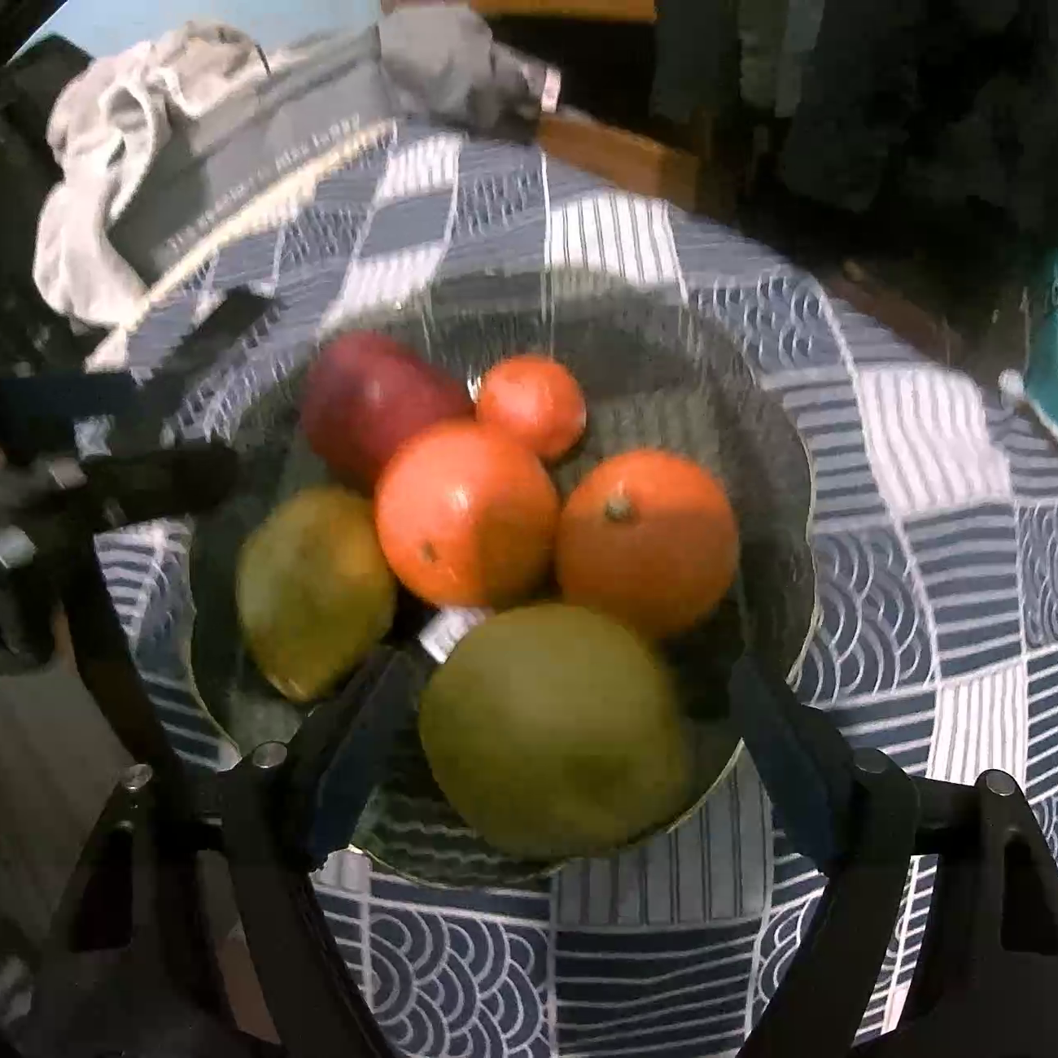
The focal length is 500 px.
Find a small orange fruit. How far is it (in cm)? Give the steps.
Location: (531, 398)
Endpoints: (486, 373), (583, 430)
Size in pixels = √((583 - 486)² + (430 - 373)²) = 113 px
Real size ≈ 4.6 cm
Depth = focal length · real size / size in pixels = 500 · 4.6 / 113 = 20.4 cm
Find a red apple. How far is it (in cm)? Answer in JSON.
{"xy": [373, 395], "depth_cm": 17.5}
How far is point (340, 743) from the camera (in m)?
0.08
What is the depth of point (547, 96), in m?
0.62
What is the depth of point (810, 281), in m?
0.22
